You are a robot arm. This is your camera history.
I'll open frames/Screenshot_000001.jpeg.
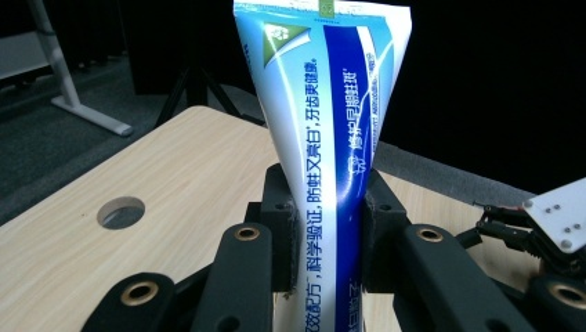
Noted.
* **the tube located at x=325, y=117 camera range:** 8.1 centimetres.
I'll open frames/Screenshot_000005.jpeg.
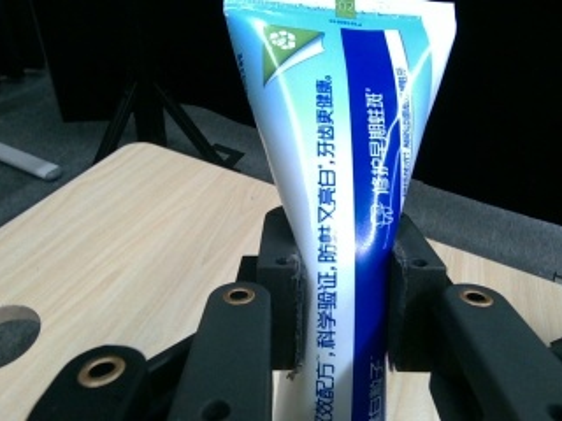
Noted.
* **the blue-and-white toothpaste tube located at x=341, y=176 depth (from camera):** 8.0 centimetres.
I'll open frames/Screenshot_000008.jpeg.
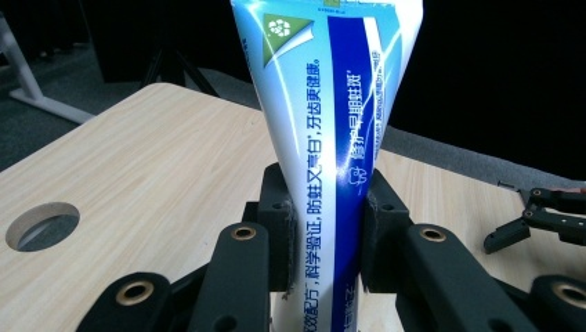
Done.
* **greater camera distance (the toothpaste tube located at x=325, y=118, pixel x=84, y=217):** Pixel x=84, y=217.
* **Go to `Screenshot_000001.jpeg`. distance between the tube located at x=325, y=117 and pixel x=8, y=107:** 203.5 centimetres.
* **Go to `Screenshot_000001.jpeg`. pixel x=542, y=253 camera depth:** 29.4 centimetres.
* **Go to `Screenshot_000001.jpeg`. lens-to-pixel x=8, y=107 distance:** 149.6 centimetres.
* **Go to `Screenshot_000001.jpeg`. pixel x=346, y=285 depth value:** 8.2 centimetres.
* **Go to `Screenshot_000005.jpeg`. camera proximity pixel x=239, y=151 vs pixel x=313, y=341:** Pixel x=313, y=341.
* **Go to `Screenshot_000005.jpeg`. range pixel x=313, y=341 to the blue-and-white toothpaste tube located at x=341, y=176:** 3.6 centimetres.
